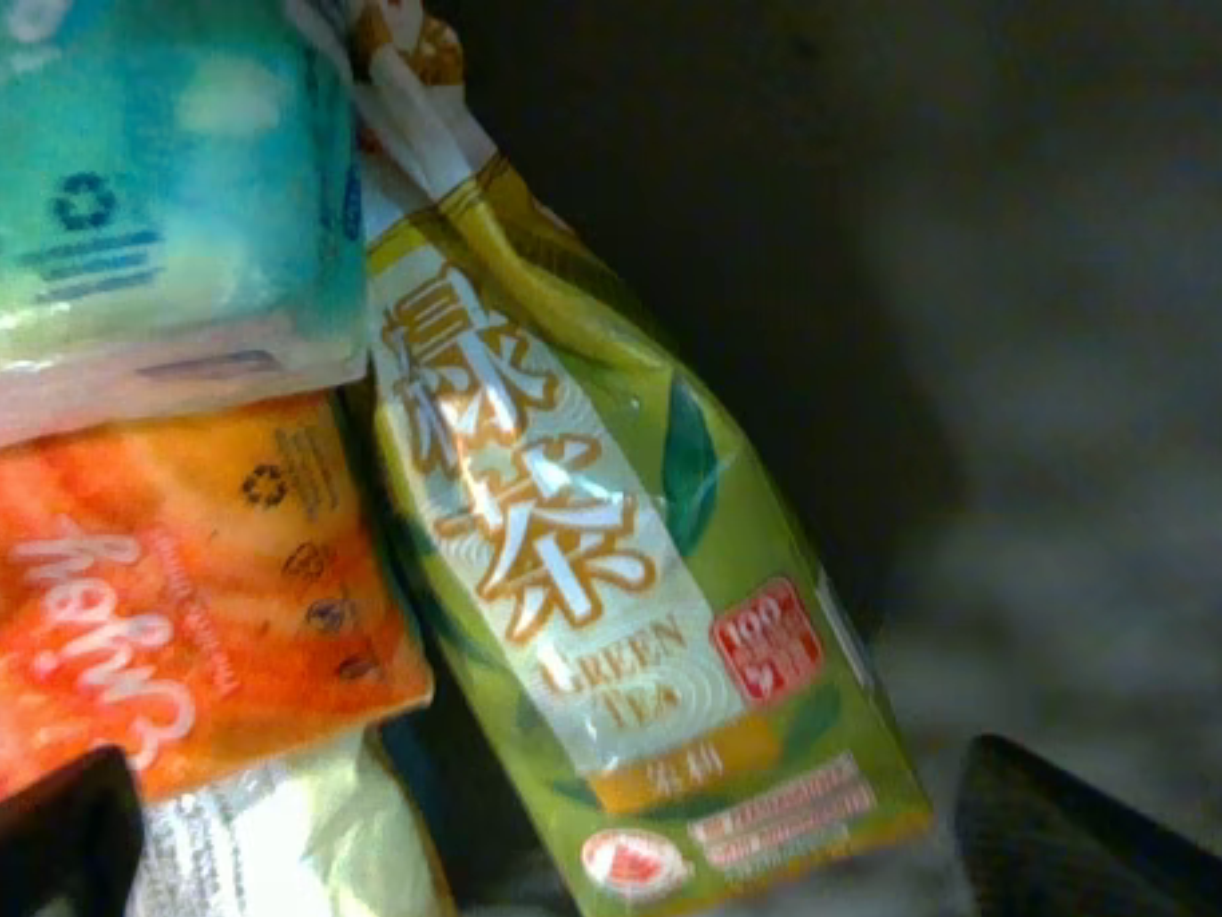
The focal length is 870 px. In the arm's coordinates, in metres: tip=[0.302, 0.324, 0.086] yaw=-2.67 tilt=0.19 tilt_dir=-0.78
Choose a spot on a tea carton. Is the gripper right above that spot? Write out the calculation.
Tea carton: pixel (619, 616)
Going straight down, the gripper lands at: (561, 689)
Offset right in the image ≈ 0.007 m
Offset up in the image ≈ 0.010 m
Image right, in the arm's axes = (cos(yaw), sin(yaw)) = (cos(-2.67), sin(-2.67)) = (-0.891, -0.454)
Image up, in the arm's axes = (-sin(yaw), cos(yaw)) = (0.454, -0.891)
Move = offset right · image right + offset up · image up = 0.007 · (-0.891, -0.454) + 0.010 · (0.454, -0.891) = (-0.002, -0.012) m
New position = tip + move = (0.302, 0.324) + (-0.002, -0.012) = (0.300, 0.312) m
Length of the move = √((-0.002)² + (-0.012)²) = 0.012 m
Lined up (within 0.02 m)? 0.012 < 0.02, so yes
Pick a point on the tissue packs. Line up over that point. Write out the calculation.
Tissue packs: pixel (46, 629)
Going straight down, the gripper lands at: (561, 689)
Offset right in the image ≈ -0.069 m
Offset up in the image ≈ 0.007 m
Image right, in the arm's axes = (cos(yaw), sin(yaw)) = (cos(-2.67), sin(-2.67)) = (-0.891, -0.454)
Image up, in the arm's axes = (-sin(yaw), cos(yaw)) = (0.454, -0.891)
Move = offset right · image right + offset up · image up = -0.069 · (-0.891, -0.454) + 0.007 · (0.454, -0.891) = (0.065, 0.025) m
New position = tip + move = (0.302, 0.324) + (0.065, 0.025) = (0.367, 0.349) m
Length of the move = √(0.065² + 0.025²) = 0.070 m
Lined up already (within 0.02 m)? 0.070 ≥ 0.02, so no
